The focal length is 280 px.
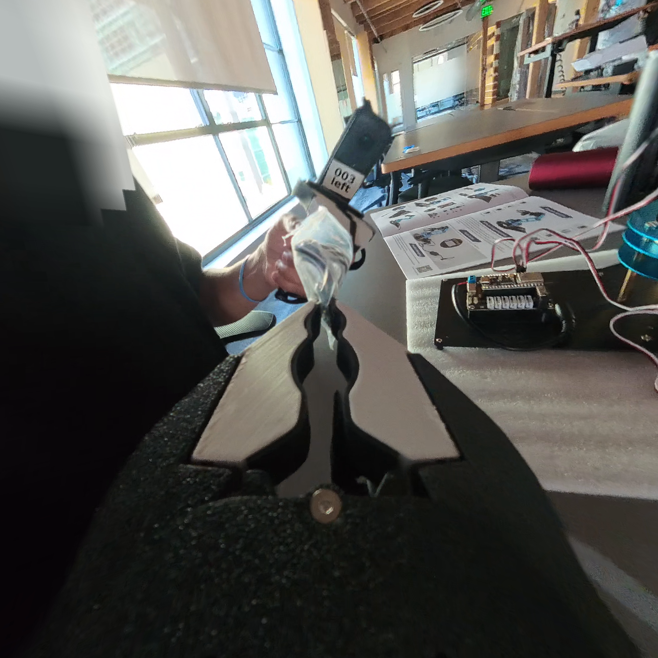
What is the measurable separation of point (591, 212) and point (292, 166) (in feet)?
14.156

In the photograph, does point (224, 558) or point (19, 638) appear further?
point (19, 638)

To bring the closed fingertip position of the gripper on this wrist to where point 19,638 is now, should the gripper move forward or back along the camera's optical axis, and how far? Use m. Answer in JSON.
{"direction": "forward", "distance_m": 0.041}

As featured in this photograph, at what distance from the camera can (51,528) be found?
20.3 cm

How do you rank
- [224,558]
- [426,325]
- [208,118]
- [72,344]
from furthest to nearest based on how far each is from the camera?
[208,118]
[426,325]
[72,344]
[224,558]

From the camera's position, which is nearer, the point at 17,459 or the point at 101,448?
the point at 17,459

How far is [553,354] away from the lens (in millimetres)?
232

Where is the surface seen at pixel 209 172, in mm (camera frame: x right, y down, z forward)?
(-1054, -1380, 2436)

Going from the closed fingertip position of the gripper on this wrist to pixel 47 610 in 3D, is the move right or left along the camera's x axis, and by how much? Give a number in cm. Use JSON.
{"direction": "left", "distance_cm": 20.9}

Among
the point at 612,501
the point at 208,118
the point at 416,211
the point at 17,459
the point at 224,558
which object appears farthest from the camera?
the point at 208,118

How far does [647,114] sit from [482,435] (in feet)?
1.712

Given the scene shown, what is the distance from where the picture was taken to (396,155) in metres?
1.147

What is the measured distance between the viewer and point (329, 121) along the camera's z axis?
4.205 meters

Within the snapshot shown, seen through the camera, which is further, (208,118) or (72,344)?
(208,118)

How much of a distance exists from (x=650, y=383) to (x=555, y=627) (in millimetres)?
247

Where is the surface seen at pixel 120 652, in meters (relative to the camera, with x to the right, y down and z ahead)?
(-0.028, 0.043, 0.037)

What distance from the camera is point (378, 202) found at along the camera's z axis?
3.260 m

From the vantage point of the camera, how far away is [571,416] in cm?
19.0

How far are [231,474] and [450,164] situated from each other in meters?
1.237

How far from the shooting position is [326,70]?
12.612 feet

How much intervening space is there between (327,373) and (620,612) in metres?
0.232

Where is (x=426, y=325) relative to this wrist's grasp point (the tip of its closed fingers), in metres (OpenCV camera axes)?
(0.110, 0.012, 0.155)

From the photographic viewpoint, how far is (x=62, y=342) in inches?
8.37

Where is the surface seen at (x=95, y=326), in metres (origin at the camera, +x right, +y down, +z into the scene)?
(-0.198, -0.002, 0.233)

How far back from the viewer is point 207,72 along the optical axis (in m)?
2.089

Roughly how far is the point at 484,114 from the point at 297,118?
3.619 m

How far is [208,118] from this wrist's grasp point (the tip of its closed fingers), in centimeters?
305.3
